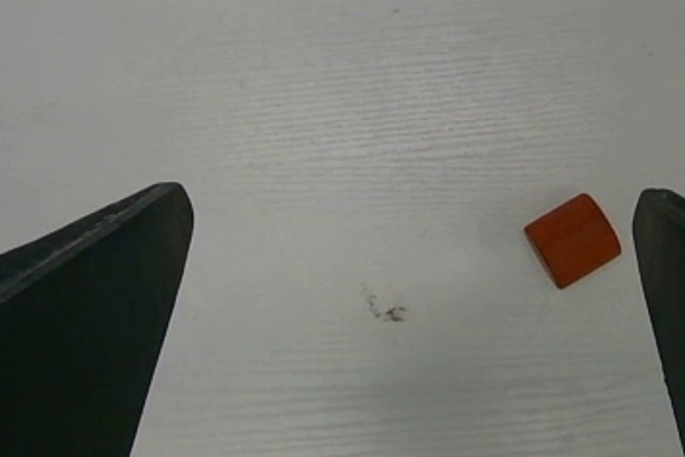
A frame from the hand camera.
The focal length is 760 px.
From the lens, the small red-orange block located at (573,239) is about 29.8 cm away.
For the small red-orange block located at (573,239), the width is 3.0 cm.
